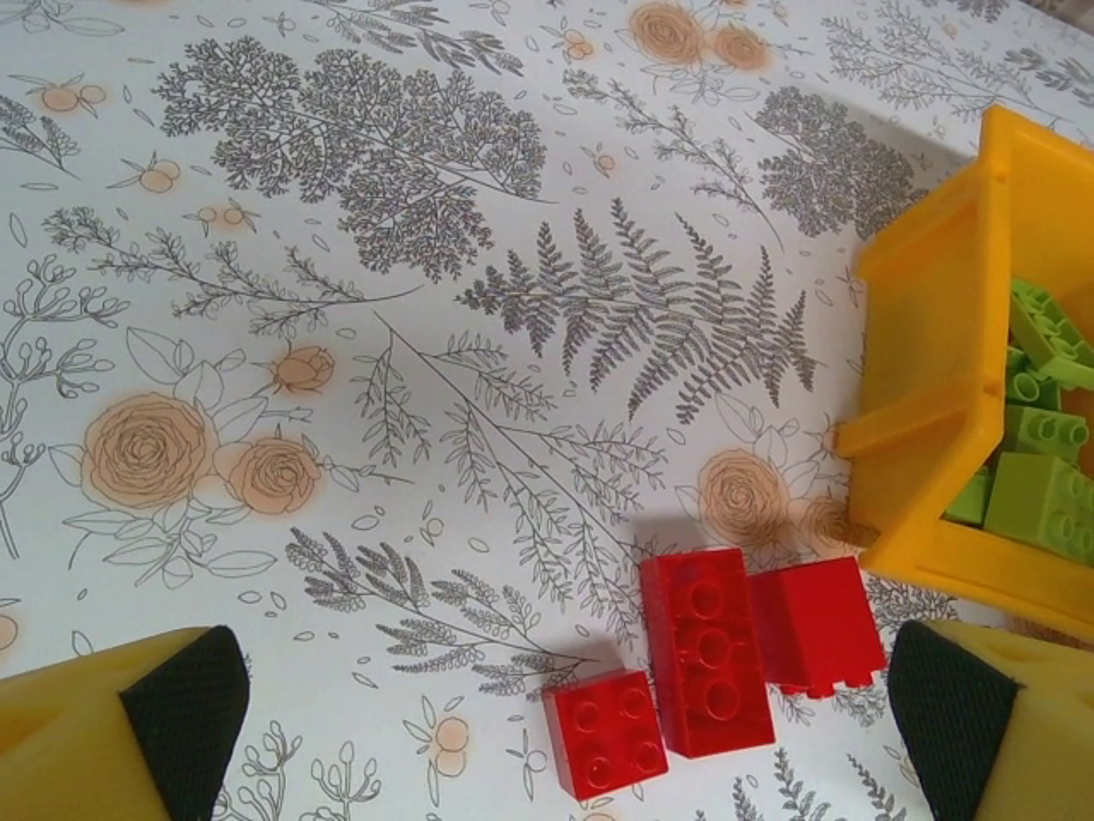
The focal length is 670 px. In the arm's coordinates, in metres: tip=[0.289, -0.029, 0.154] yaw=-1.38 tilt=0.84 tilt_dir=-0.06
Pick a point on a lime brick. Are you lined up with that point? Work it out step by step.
Lime brick: pixel (1043, 500)
Spot straight below the gripper: (451, 657)
Error right in the picture ≈ 0.200 m
Error up in the picture ≈ 0.050 m
Picture right, in the arm's axes = (cos(yaw), sin(yaw)) = (cos(-1.38), sin(-1.38)) = (0.190, -0.982)
Picture up, in the arm's axes = (-sin(yaw), cos(yaw)) = (0.982, 0.190)
Move = error right * picture right + error up * picture up = 0.200 * (0.190, -0.982) + 0.050 * (0.982, 0.190) = (0.087, -0.187) m
Goal = tip + move = (0.289, -0.029) + (0.087, -0.187) = (0.376, -0.216) m
Length of the move = sqrt(0.087^2 + (-0.187)^2) = 0.206 m
Lined up (within 0.02 m)? 0.206 >= 0.02, so no
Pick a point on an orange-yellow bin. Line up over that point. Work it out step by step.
Orange-yellow bin: pixel (1004, 206)
Spot straight below the gripper: (451, 657)
Error right in the picture ≈ 0.184 m
Error up in the picture ≈ 0.151 m
Picture right, in the arm's axes = (cos(yaw), sin(yaw)) = (cos(-1.38), sin(-1.38)) = (0.190, -0.982)
Picture up, in the arm's axes = (-sin(yaw), cos(yaw)) = (0.982, 0.190)
Move = error right * picture right + error up * picture up = 0.184 * (0.190, -0.982) + 0.151 * (0.982, 0.190) = (0.183, -0.152) m
Goal = tip + move = (0.289, -0.029) + (0.183, -0.152) = (0.472, -0.181) m
Length of the move = sqrt(0.183^2 + (-0.152)^2) = 0.238 m
Lined up before the move (within 0.02 m)? 0.238 >= 0.02, so no
